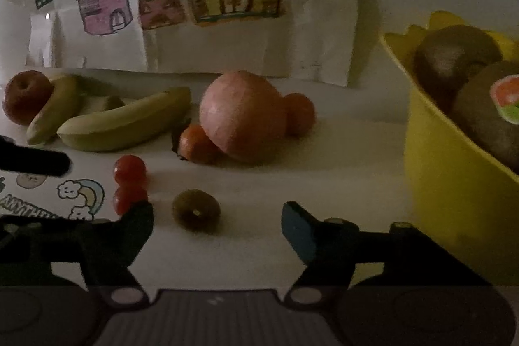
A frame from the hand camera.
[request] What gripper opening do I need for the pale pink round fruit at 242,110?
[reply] roughly 65mm
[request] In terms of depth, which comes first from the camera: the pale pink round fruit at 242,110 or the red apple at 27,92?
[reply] the pale pink round fruit
